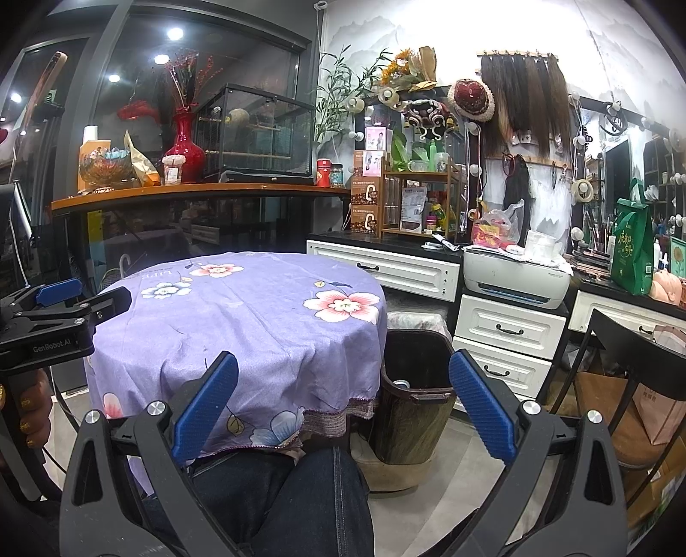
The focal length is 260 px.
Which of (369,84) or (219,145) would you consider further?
(369,84)

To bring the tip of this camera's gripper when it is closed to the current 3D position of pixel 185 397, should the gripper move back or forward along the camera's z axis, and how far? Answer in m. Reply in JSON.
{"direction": "back", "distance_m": 0.053}

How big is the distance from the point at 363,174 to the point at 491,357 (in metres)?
1.112

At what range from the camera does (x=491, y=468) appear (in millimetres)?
709

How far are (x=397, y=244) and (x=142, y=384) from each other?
1006 mm

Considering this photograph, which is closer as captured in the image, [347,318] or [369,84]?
[347,318]

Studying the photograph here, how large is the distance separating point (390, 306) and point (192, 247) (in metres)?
1.684

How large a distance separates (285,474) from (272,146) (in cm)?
160.6

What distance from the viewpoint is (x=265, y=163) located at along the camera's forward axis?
1.301 m

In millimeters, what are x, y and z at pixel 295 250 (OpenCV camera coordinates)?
(-354, -193, 1939)

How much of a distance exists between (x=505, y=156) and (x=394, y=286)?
84.1 cm

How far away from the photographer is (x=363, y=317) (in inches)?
18.41

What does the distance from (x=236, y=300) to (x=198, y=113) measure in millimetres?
1272

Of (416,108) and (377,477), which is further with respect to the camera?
(416,108)

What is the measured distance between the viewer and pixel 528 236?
2.426 ft

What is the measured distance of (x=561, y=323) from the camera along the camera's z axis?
685 mm

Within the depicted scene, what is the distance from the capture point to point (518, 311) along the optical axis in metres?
0.789

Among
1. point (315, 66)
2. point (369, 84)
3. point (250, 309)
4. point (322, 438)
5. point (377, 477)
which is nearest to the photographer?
point (322, 438)

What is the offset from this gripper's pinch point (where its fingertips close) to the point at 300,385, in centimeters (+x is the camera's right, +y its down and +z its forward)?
(-6.0, 11.6, 21.4)

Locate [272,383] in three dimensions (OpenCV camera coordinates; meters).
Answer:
(-0.091, 0.137, 0.312)

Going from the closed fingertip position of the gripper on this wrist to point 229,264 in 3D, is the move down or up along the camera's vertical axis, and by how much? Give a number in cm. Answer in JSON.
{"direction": "up", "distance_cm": 7.8}

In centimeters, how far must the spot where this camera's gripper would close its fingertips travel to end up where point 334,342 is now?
26.2

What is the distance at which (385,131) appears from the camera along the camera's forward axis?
4.343 feet

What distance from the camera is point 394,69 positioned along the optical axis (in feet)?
3.748

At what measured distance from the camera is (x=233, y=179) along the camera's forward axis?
1.042m

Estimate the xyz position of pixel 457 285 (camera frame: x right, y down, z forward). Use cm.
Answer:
(43.2, 3.3, 92.9)

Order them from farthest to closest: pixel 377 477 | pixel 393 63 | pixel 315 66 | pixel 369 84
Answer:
pixel 315 66
pixel 369 84
pixel 393 63
pixel 377 477
